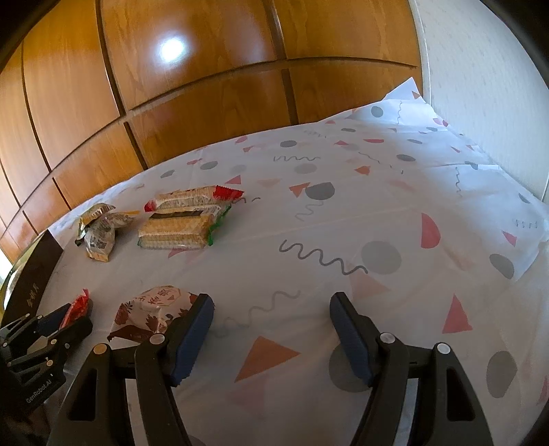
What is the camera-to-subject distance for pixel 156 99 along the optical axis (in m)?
0.349

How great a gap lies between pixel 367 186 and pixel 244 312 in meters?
0.175

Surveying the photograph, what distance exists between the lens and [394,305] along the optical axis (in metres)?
0.106

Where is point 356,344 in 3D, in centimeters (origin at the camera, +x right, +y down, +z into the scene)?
(3.5, 4.3, 7.4)

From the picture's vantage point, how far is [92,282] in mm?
171

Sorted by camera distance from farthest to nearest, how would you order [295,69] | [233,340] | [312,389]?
1. [295,69]
2. [233,340]
3. [312,389]

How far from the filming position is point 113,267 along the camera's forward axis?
0.184 m

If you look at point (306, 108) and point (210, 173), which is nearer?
point (210, 173)

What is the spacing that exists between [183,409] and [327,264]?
0.426ft

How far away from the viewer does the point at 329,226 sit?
0.169 metres

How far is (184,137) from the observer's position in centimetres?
42.2

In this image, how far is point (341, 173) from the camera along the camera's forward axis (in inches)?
9.18

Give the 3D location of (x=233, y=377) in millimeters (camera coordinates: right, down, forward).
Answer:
(-20, 72, 94)

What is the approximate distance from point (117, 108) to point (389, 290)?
607mm

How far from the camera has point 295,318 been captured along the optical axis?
0.115m

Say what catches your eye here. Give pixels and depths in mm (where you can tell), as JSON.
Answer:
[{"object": "red packet", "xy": [76, 305]}, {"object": "patterned tablecloth", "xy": [378, 191], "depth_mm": 193}]

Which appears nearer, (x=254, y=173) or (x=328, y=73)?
(x=254, y=173)

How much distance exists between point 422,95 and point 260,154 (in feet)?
1.635
